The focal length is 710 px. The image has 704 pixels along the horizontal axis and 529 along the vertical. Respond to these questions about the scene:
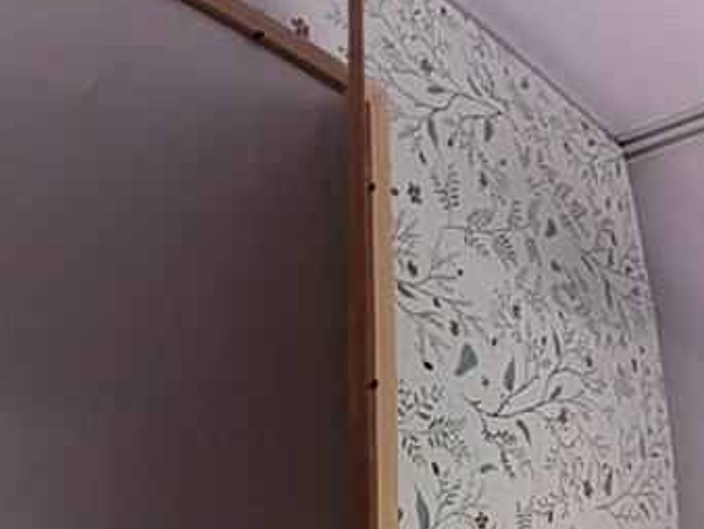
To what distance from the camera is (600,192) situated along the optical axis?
0.809 m

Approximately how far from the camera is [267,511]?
33.4 cm

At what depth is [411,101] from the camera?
1.779 ft

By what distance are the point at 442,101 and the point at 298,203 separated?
8.65 inches

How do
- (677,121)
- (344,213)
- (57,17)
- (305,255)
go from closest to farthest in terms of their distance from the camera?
(57,17)
(305,255)
(344,213)
(677,121)

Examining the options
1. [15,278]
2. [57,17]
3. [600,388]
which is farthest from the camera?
[600,388]

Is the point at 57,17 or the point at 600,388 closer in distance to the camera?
the point at 57,17

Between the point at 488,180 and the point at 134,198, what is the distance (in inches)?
13.85

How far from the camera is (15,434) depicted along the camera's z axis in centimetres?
25.6

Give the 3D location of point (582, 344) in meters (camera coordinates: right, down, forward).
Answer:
(0.221, 0.076, 0.655)

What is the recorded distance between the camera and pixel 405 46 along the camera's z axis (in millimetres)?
559

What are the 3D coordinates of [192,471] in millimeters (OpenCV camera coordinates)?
(-73, 95, 311)

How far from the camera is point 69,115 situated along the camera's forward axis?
0.315 metres

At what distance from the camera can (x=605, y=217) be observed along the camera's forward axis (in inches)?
31.29

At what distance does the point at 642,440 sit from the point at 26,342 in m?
0.657

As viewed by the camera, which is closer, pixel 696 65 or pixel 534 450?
pixel 534 450

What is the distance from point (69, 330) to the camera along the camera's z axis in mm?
287

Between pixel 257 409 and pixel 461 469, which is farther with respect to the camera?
pixel 461 469

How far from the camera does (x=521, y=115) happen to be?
0.693 meters

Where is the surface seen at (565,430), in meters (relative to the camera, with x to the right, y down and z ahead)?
(0.186, 0.143, 0.589)

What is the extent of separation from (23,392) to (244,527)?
0.124 metres

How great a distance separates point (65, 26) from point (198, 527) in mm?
252

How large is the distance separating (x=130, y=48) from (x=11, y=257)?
0.136m
